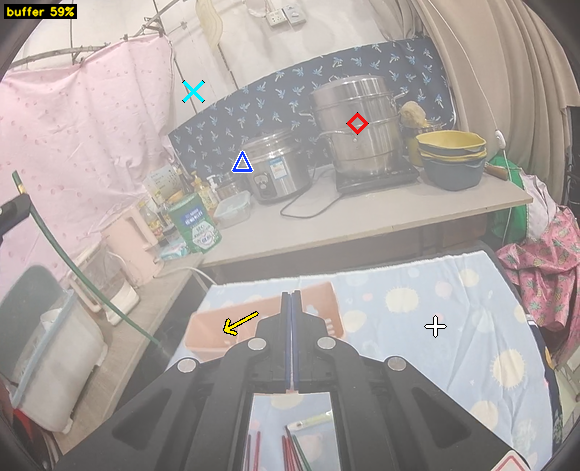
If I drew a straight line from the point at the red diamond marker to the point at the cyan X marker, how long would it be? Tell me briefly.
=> I get 98.9 cm.
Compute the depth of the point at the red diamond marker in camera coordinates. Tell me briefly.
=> Somewhere near 56.9 cm.
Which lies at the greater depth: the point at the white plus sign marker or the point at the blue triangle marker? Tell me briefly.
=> Farther: the point at the blue triangle marker
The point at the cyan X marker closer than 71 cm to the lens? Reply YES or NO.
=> NO
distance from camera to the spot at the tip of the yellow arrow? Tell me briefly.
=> I'd estimate 28.5 cm.
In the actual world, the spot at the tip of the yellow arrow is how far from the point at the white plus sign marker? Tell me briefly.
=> Roughly 31.7 cm.
